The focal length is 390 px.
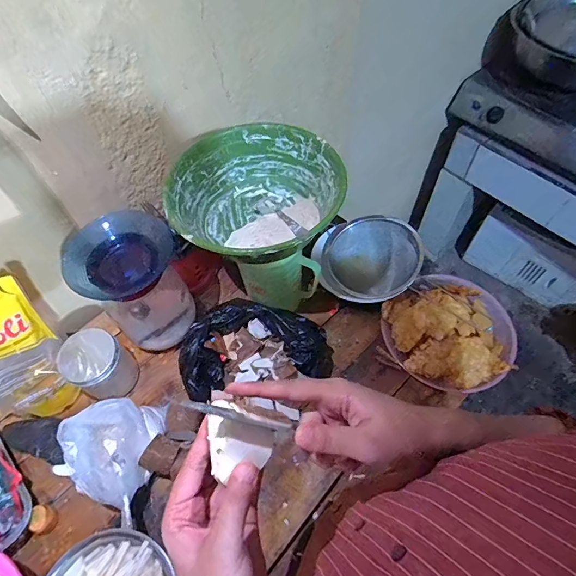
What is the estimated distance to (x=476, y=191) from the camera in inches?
56.99

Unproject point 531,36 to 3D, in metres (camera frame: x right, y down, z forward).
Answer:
(0.662, -0.685, 1.069)

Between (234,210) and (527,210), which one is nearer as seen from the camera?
(234,210)

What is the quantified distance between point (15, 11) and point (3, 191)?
219 mm

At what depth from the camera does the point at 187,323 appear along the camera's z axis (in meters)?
0.704

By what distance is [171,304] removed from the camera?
70.2cm

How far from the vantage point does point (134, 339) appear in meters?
0.688

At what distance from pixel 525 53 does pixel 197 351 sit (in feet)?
4.038

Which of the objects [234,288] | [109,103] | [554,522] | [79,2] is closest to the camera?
[554,522]

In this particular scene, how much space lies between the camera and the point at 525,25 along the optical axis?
1.089 meters

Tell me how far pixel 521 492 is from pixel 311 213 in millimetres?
413

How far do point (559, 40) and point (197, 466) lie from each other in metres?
1.447

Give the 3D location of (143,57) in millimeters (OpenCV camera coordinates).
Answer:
(-200, -318, 542)

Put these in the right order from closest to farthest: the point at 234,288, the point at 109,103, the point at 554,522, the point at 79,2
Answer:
the point at 554,522 → the point at 79,2 → the point at 109,103 → the point at 234,288

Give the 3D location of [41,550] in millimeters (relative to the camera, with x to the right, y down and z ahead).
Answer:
(-352, 376, 561)

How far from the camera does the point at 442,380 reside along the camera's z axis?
0.621 metres

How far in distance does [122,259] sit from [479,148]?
1.203 meters

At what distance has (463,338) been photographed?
24.30 inches

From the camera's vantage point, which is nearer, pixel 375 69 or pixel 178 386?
pixel 178 386

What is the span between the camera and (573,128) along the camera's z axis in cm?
113.1

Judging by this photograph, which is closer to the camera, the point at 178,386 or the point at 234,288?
the point at 178,386

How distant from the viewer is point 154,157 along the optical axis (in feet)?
2.151

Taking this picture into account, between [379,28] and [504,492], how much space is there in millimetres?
1533
